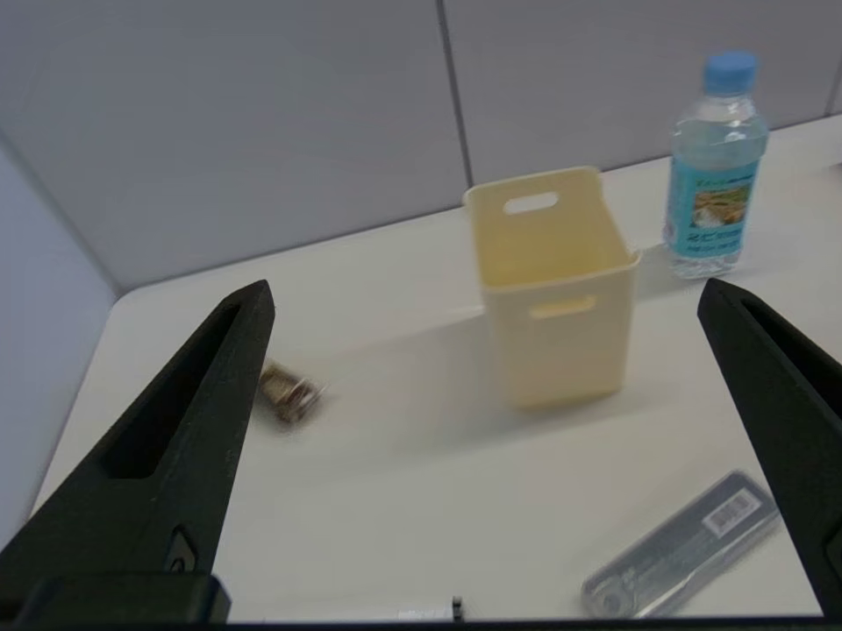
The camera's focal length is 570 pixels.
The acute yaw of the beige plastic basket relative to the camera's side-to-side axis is 87°.
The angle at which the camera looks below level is 42°.
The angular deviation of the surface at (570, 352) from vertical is 2°.
